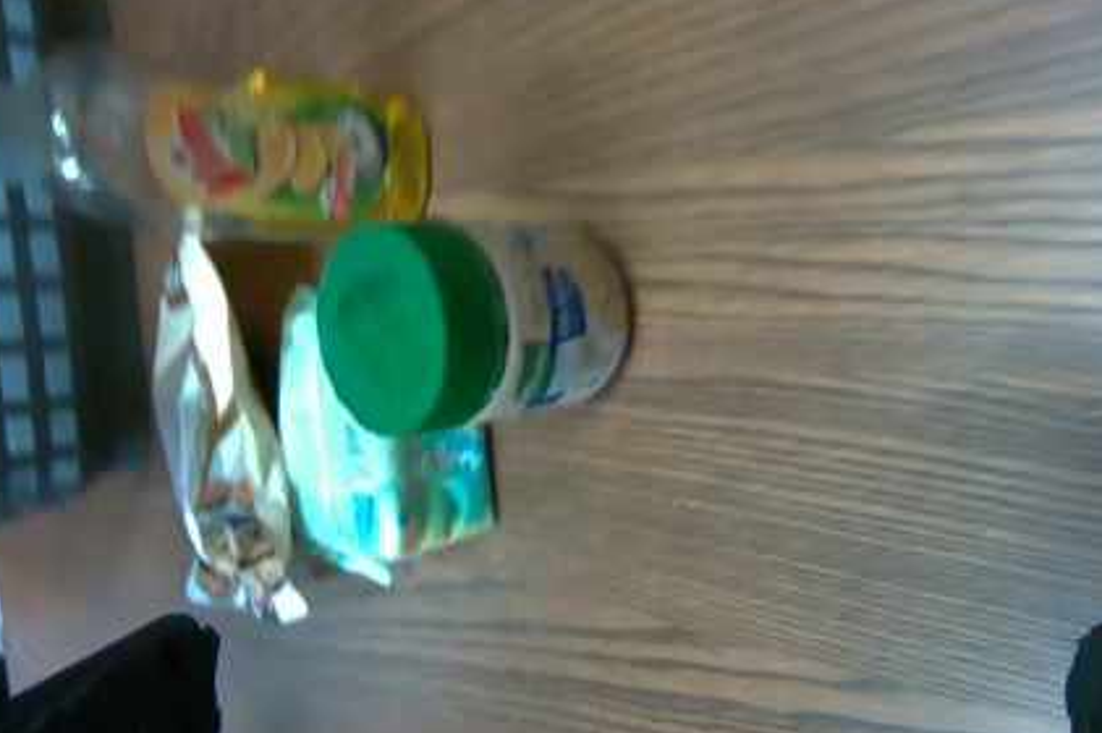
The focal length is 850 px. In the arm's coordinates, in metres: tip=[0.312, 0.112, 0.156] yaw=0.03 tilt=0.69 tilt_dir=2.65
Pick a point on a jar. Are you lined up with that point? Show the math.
Jar: pixel (472, 315)
Where the gripper would land, going straight down: (1022, 431)
Error right in the picture ≈ -0.134 m
Error up in the picture ≈ 0.029 m
Picture right, in the arm's axes = (cos(yaw), sin(yaw)) = (cos(0.03), sin(0.03)) = (1.000, 0.030)
Picture up, in the arm's axes = (-sin(yaw), cos(yaw)) = (-0.030, 1.000)
Move = error right × picture right + error up × picture up = -0.134 × (1.000, 0.030) + 0.029 × (-0.030, 1.000) = (-0.135, 0.025) m
Goal = tip + move = (0.312, 0.112) + (-0.135, 0.025) = (0.177, 0.137) m
Length of the move = √((-0.135)² + 0.025²) = 0.137 m
Lined up (within 0.02 m)? 0.137 ≥ 0.02, so no
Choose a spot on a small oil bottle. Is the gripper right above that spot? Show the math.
Small oil bottle: pixel (268, 158)
Where the gripper would land, going straight down: (1022, 431)
Error right in the picture ≈ -0.246 m
Error up in the picture ≈ 0.080 m
Picture right, in the arm's axes = (cos(yaw), sin(yaw)) = (cos(0.03), sin(0.03)) = (1.000, 0.030)
Picture up, in the arm's axes = (-sin(yaw), cos(yaw)) = (-0.030, 1.000)
Move = error right × picture right + error up × picture up = -0.246 × (1.000, 0.030) + 0.080 × (-0.030, 1.000) = (-0.248, 0.073) m
Goal = tip + move = (0.312, 0.112) + (-0.248, 0.073) = (0.064, 0.185) m
Length of the move = √((-0.248)² + 0.073²) = 0.259 m
Lined up (within 0.02 m)? 0.259 ≥ 0.02, so no
